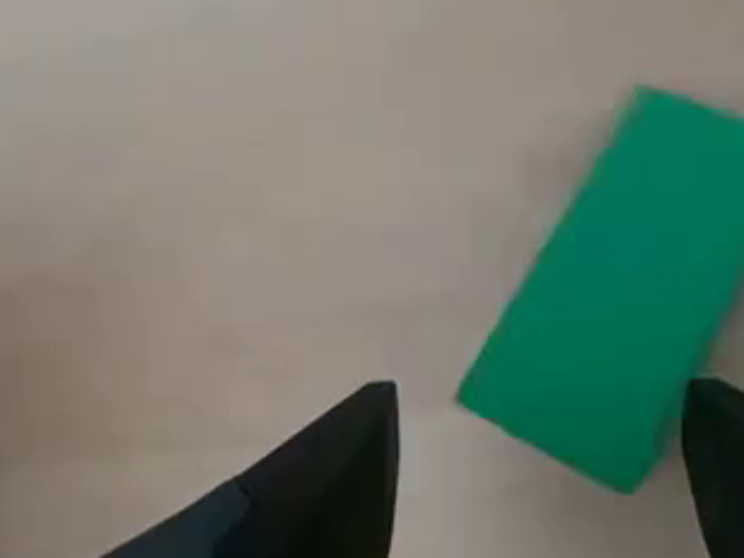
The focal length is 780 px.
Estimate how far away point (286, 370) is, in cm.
15.7
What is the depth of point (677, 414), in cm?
11.7
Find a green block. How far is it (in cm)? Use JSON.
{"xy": [590, 358], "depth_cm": 12.0}
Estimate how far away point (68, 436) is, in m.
0.180
